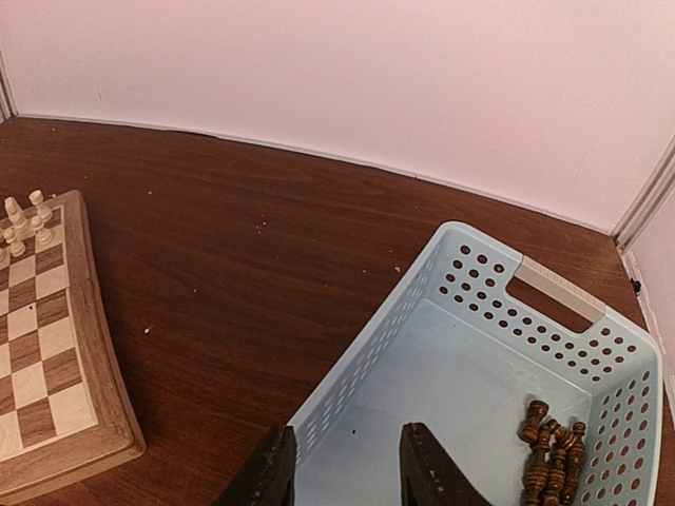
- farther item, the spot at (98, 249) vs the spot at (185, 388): spot at (98, 249)
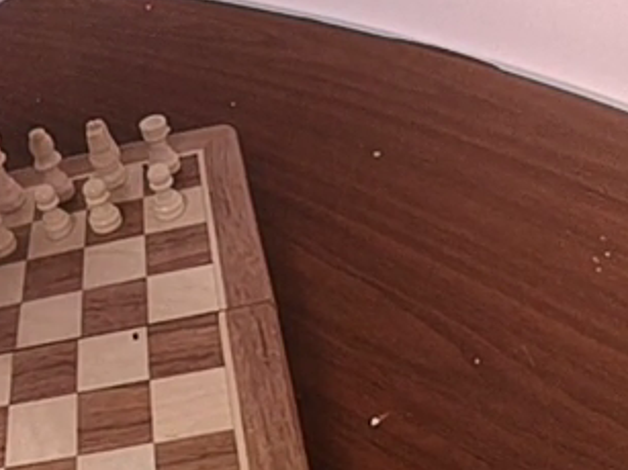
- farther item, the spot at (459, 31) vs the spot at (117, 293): spot at (459, 31)
